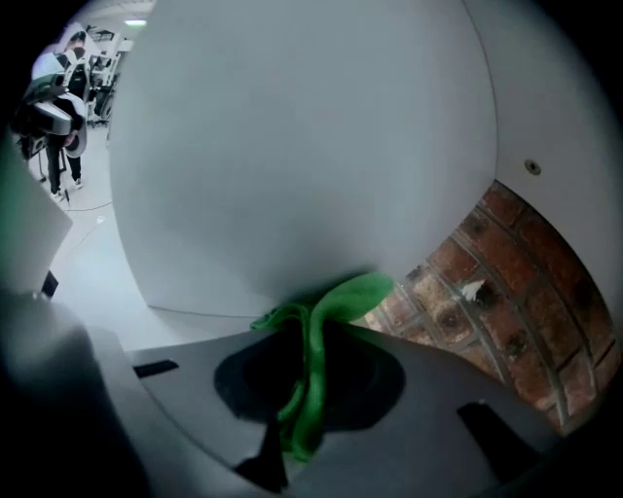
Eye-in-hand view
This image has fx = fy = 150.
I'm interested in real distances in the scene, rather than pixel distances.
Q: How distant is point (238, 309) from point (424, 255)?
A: 17.4 centimeters.
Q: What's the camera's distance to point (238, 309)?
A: 9.0 centimeters.
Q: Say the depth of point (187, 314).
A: 7.4 centimeters.
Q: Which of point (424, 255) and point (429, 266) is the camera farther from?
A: Point (429, 266).
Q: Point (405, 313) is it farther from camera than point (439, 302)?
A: Yes.
